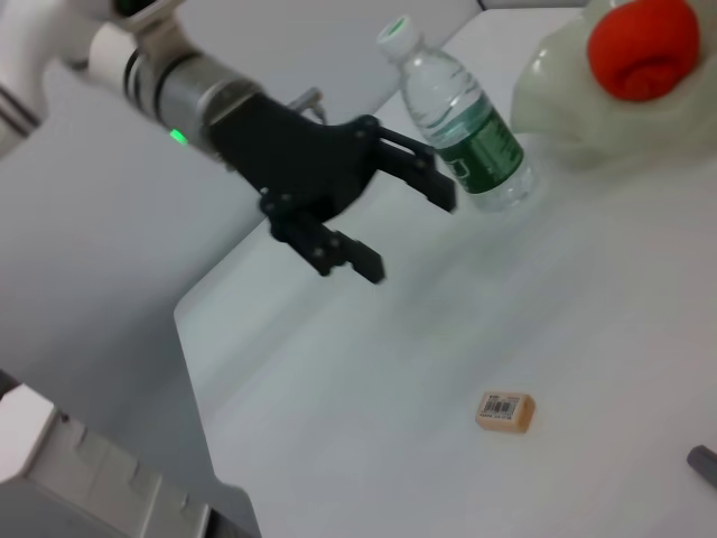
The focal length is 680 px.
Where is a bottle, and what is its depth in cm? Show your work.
Position in the image: (457, 113)
Endpoints: (392, 24), (513, 201)
Size in the image = √((513 − 392)² + (201 − 24)²) = 214 px
Physical size ≈ 17.8 cm
Distance = focal length × physical size / size in the image = 680 × 17.8 / 214 = 56.6 cm
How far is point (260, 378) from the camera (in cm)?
65.7
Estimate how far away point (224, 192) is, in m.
0.930
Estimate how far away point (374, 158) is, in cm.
45.3
